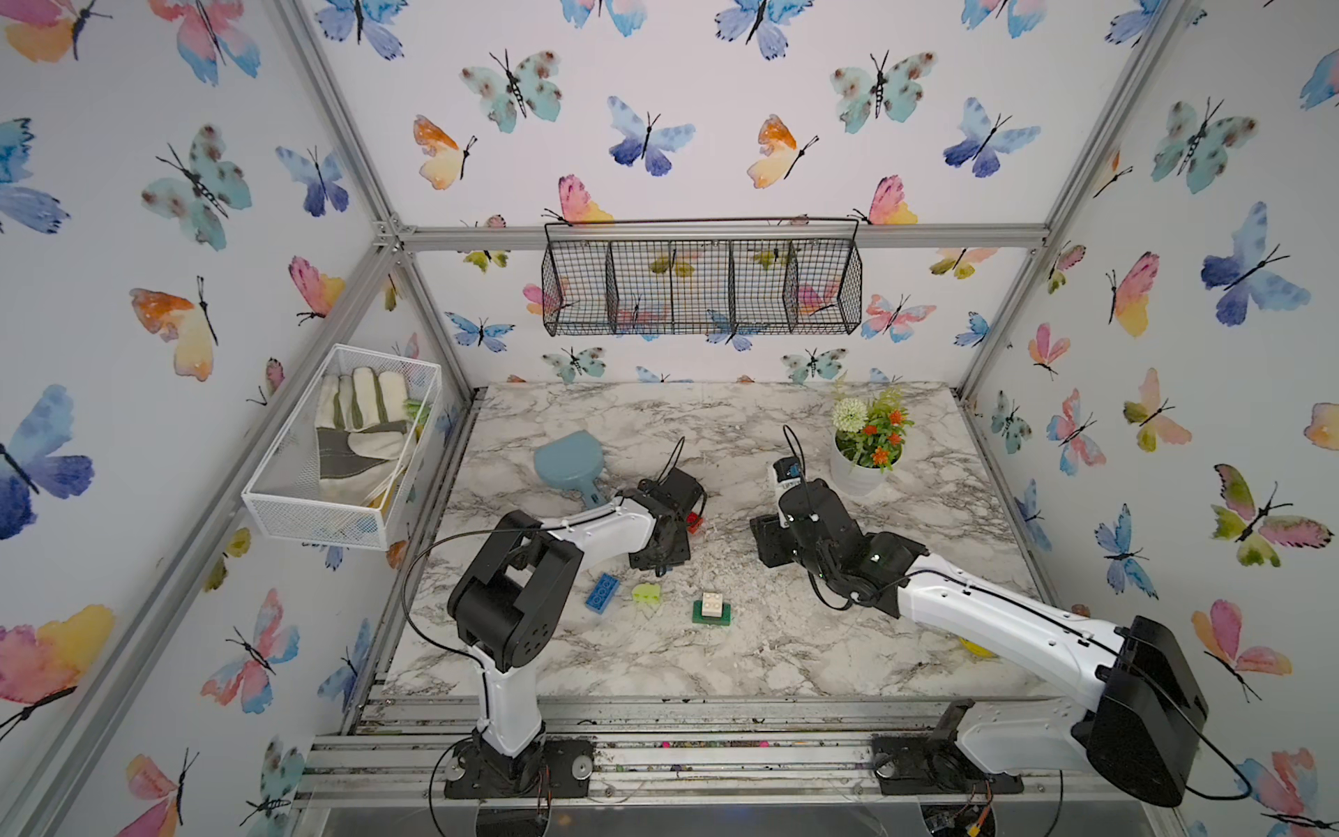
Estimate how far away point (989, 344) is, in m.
1.142
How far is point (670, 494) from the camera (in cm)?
78.5
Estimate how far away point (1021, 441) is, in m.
1.083
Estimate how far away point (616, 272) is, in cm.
99.1
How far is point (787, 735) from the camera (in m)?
0.788
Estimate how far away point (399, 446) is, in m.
0.757
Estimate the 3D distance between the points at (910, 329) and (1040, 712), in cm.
80.1
